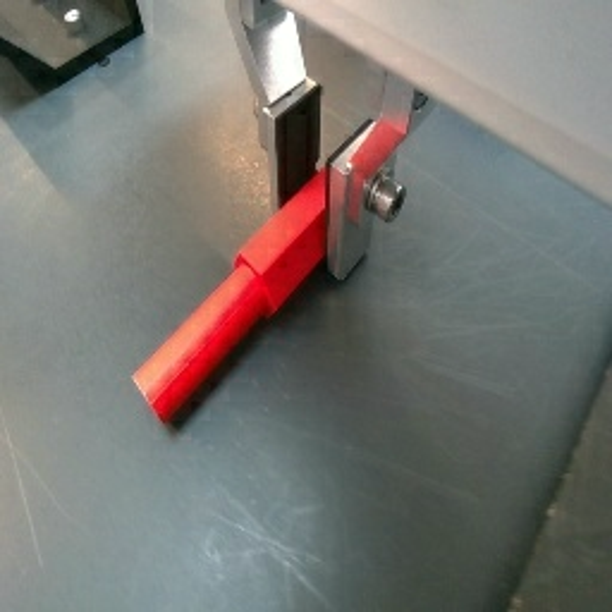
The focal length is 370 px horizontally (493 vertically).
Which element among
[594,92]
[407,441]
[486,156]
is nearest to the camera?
[594,92]

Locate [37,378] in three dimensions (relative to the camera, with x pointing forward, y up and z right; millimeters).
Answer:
(132, -20, -93)

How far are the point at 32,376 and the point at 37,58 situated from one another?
0.468 ft

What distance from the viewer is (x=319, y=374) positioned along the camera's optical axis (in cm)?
12.8

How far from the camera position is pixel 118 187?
17.3 centimetres

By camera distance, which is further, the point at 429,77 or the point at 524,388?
the point at 524,388

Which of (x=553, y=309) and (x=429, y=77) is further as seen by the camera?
(x=553, y=309)

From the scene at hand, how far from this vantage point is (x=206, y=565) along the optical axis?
0.342 ft

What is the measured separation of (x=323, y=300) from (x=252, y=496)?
58 millimetres

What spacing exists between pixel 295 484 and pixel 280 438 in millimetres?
12

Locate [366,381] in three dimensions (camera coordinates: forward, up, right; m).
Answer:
(0.126, -0.019, 0.023)

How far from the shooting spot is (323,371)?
5.06 inches

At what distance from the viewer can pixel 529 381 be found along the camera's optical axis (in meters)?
0.124

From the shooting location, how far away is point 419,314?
0.137 metres

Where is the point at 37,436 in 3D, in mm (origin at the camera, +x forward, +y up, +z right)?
(122, -33, -87)

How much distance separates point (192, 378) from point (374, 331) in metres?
0.065

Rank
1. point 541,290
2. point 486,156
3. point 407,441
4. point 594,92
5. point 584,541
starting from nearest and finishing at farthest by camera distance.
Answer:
point 594,92, point 584,541, point 407,441, point 541,290, point 486,156

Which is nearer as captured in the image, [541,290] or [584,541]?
[584,541]

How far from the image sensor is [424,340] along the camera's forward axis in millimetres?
132

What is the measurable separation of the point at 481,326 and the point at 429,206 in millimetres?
47

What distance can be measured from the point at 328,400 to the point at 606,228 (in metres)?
0.128

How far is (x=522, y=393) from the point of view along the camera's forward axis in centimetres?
12.2

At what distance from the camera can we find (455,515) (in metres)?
0.107
